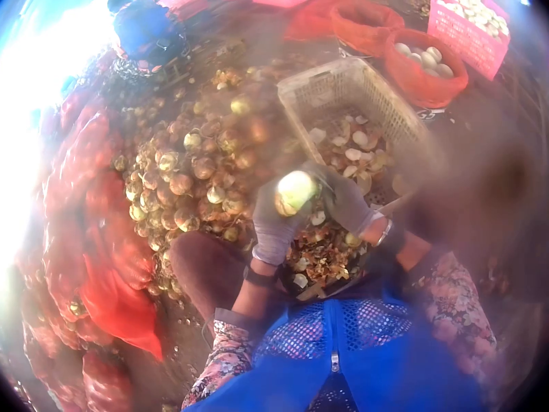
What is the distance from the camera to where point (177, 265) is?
0.398m

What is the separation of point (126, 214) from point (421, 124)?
1.197 metres

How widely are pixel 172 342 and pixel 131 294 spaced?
29.7 cm

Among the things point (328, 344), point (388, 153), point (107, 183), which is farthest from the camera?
point (107, 183)

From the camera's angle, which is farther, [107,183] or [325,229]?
[107,183]

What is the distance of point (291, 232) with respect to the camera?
33.9 centimetres

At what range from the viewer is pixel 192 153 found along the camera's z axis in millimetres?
746

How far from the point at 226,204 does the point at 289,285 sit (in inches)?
14.44

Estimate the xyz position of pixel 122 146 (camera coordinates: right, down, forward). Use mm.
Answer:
(-927, -344, 1001)

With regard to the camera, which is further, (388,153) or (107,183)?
(107,183)

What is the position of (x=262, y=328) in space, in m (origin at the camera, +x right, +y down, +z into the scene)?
(-0.021, 0.222, 0.335)

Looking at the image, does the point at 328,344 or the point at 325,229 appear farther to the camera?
the point at 325,229

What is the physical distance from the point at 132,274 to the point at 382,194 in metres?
1.086

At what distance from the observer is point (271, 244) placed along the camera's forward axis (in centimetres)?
33.8

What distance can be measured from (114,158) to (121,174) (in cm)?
11.8

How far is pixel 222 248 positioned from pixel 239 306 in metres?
0.152

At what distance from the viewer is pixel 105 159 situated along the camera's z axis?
3.094ft

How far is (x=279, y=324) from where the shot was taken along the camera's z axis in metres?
0.301

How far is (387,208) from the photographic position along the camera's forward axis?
46.9 centimetres

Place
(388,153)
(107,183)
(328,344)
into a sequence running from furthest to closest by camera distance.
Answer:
(107,183) → (388,153) → (328,344)

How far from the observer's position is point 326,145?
77.6 centimetres

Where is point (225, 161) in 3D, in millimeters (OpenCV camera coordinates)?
(-184, -166, 769)

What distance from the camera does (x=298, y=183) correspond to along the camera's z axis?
0.334 m
